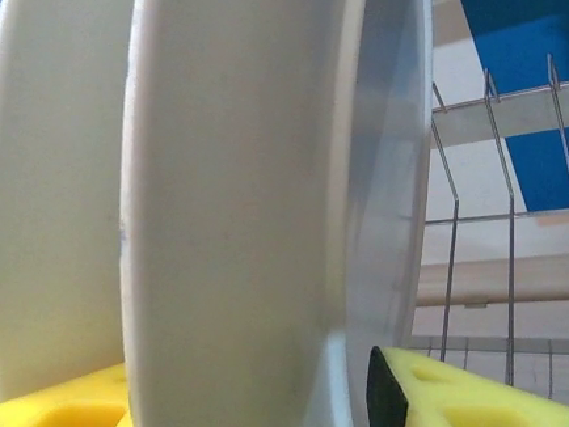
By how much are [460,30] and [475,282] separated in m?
0.314

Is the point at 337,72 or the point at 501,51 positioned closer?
the point at 337,72

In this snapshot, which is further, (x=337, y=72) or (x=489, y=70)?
(x=489, y=70)

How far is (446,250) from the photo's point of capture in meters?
0.554

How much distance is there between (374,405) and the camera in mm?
90

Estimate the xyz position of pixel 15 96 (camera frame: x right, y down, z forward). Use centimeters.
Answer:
(-3.7, -1.6, 6.9)

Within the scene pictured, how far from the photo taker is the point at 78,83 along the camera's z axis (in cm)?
7.3

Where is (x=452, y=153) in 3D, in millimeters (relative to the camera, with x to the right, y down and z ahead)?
(147, -52, 448)

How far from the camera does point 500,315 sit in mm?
524

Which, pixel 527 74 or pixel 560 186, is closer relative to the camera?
pixel 527 74

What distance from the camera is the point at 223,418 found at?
69 millimetres

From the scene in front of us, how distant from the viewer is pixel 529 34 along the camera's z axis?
1.133 feet

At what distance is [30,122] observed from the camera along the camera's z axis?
0.070 meters

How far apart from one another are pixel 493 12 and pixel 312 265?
0.325m

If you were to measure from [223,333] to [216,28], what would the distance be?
0.125 feet

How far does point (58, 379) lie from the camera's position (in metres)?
0.076
